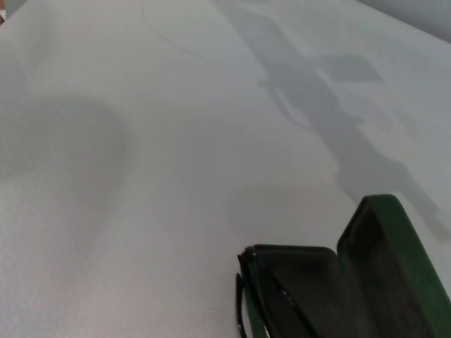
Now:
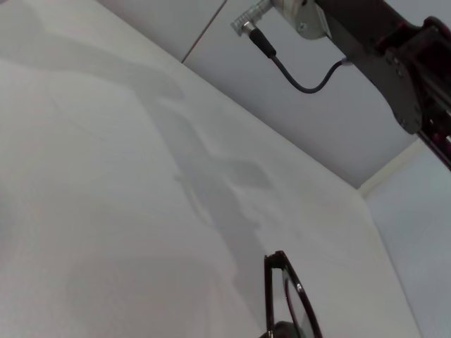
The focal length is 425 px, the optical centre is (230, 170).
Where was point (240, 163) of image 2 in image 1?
[337, 59]
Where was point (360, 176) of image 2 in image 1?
out of view
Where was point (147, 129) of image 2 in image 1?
[232, 39]
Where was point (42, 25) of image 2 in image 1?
out of view
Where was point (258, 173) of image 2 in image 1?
[359, 67]
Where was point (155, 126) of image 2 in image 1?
[240, 35]
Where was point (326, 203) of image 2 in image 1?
out of view
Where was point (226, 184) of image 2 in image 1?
[321, 83]
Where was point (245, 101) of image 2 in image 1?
out of view
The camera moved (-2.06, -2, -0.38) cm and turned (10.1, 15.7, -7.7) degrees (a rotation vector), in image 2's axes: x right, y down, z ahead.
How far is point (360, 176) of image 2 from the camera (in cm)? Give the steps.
Same point in image 1: out of view, so can't triangulate
Depth by eye ≈ 72.2 cm
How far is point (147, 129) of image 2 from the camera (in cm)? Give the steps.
Same point in image 1: (232, 39)
Lens distortion: small
Without the rotation = (232, 39) rotated by (-10.1, -15.7, 7.7) degrees = (128, 109)
Disparity in y = 109 - 129 = -20 px
Pixels from centre = 109 - 170 = -61 px
Depth = (focal length × move down - pixels from centre × move ahead) / disparity = (425 × (-2) - (-61) × (-0.38)) / (-20) = (-850 - 23.18) / (-20) = -873.18 / (-20) = 43.7 cm
